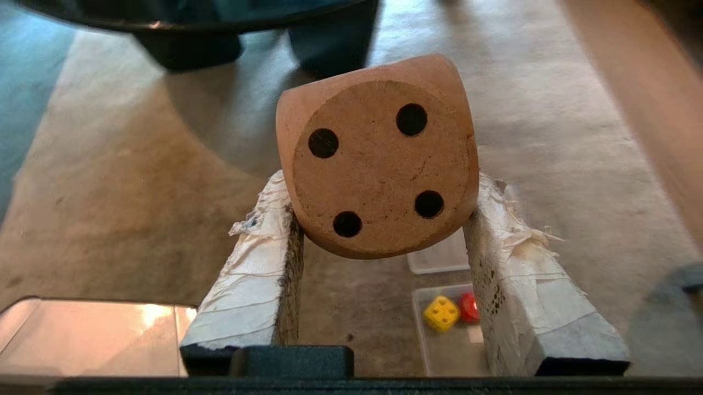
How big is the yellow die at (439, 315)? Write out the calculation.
Physical size ≈ 6.2 cm
Edge pixels: (431, 326), (452, 302)
Size in the image = √((452 − 431)² + (326 − 302)²) = 32 px
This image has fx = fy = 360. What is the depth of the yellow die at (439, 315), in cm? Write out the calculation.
Depth = focal length × physical size / size in the image = 360 × 6.2 / 32 = 69.8 cm
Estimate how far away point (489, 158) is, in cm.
87.7
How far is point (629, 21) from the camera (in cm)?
112.6
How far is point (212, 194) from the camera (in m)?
0.83
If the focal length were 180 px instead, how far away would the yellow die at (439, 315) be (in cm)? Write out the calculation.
Depth = focal length × physical size / size in the image = 180 × 6.2 / 32 = 34.9 cm
